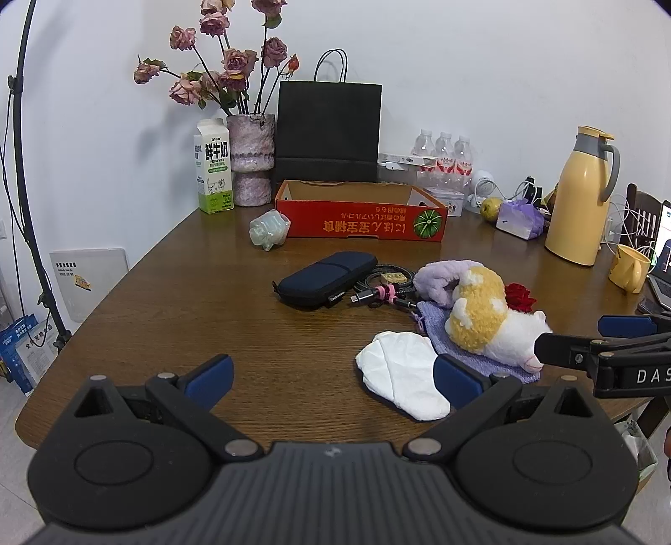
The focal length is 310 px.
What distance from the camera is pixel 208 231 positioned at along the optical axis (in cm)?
59.5

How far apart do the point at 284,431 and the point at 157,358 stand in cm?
15.5

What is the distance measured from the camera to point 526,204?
0.692m

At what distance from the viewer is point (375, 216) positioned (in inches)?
22.01

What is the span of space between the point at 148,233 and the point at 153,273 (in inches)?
22.84

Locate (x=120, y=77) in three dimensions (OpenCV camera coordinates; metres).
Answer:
(-0.656, -0.622, 0.641)

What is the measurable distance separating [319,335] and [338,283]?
71 mm

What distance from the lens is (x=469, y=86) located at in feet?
2.423

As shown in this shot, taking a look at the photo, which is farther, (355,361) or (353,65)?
(353,65)

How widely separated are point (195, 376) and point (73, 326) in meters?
1.444

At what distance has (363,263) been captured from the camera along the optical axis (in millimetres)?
404

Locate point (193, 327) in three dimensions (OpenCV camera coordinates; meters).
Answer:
(-0.156, 0.053, 0.321)

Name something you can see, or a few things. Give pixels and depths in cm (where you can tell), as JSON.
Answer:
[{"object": "white crumpled tissue", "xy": [402, 371], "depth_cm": 26.1}, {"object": "dark blue case", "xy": [327, 279], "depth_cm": 36.2}, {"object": "black paper bag", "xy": [329, 130], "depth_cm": 69.8}, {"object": "yellow thermos", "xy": [581, 197], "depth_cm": 49.7}, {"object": "bundled cable", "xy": [377, 291]}, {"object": "open red cardboard box", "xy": [360, 220], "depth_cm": 56.2}]

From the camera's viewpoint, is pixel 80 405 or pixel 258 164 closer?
pixel 80 405

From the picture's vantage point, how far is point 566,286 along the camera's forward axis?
453 mm

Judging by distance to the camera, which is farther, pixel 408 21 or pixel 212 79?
pixel 408 21

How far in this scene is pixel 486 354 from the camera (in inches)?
10.82

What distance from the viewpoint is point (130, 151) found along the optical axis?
75.8cm
